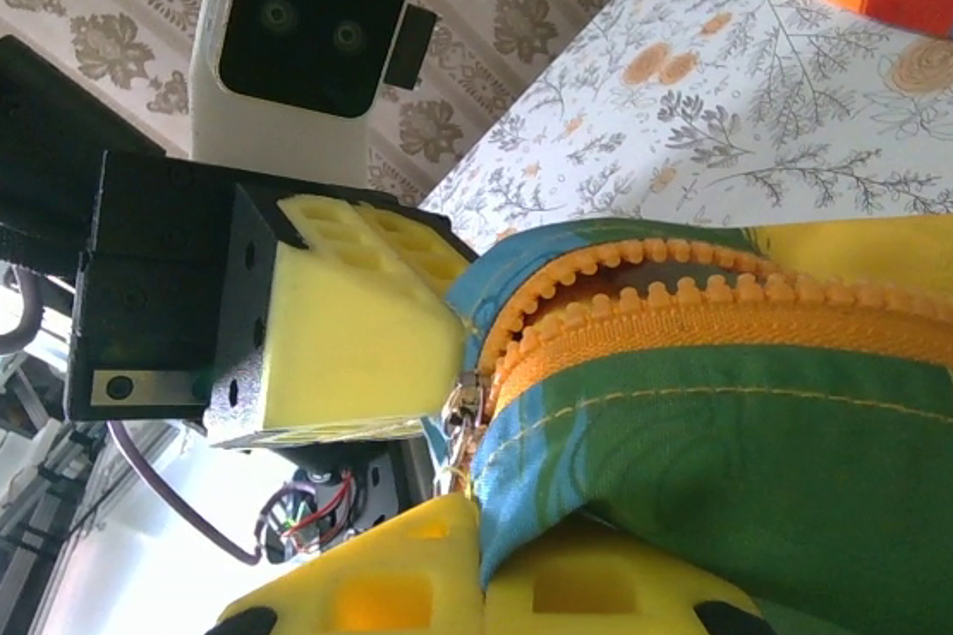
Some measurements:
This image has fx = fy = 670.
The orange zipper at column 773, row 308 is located 1.9 in from the end effector's fingertips.
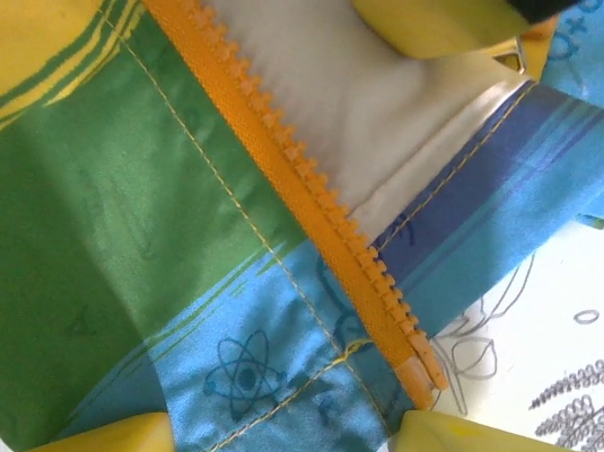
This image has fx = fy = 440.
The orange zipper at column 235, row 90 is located 2.7 in from the end effector's fingertips.
